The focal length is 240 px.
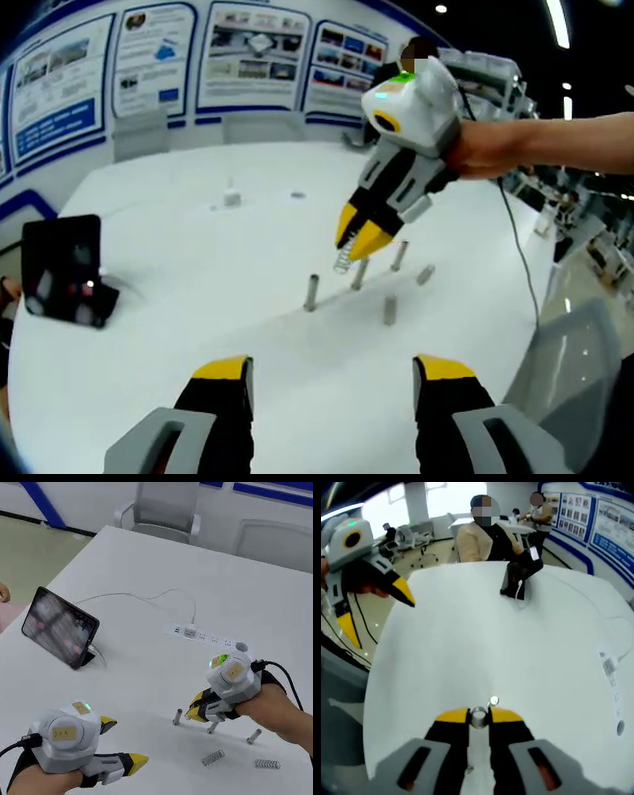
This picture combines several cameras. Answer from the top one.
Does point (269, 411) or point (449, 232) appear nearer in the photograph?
point (269, 411)

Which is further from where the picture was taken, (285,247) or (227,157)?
(227,157)

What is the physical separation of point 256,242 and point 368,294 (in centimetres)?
20.7

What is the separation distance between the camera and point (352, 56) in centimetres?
198.3

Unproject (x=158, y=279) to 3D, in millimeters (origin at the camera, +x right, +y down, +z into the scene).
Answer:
(-240, 60, 300)

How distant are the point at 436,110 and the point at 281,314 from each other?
281 mm

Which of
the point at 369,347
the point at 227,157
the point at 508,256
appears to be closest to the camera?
the point at 369,347

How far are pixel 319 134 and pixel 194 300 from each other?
244.9 cm

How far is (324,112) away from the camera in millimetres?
2276

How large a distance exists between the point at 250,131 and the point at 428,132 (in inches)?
40.05

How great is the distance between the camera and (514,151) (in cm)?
16.6

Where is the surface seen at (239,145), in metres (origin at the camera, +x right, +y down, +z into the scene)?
(-0.344, -0.407, 0.969)

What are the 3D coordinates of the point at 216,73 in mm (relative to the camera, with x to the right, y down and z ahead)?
(-842, -1357, 1527)

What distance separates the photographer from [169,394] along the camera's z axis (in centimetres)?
17.4

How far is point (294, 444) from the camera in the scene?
161 mm

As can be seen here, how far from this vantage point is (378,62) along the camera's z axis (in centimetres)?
216.0

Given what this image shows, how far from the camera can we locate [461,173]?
0.216 m

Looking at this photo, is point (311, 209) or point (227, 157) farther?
point (227, 157)

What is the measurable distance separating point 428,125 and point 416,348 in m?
0.262

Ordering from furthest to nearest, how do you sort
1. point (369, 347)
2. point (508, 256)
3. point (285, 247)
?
1. point (508, 256)
2. point (285, 247)
3. point (369, 347)

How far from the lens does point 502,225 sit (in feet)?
2.344

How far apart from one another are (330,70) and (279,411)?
2.599m

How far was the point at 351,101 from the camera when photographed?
234.0cm
